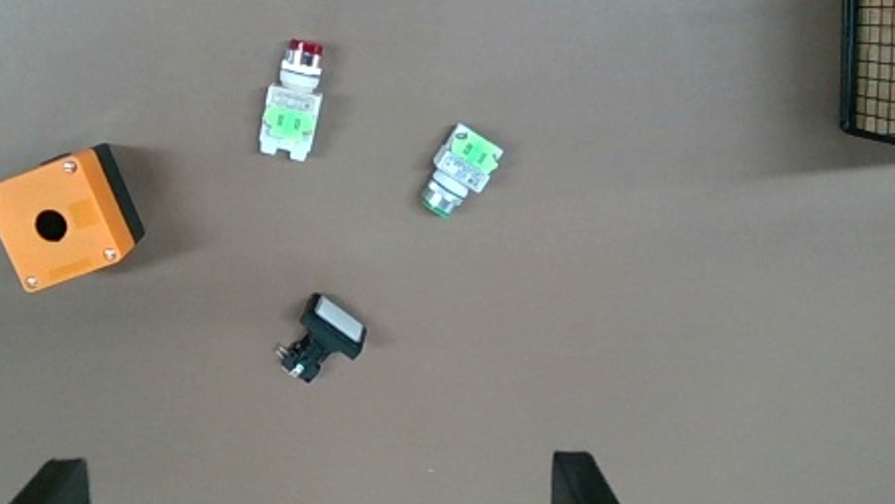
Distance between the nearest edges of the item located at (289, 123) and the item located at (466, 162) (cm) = 8.6
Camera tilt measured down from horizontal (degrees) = 72
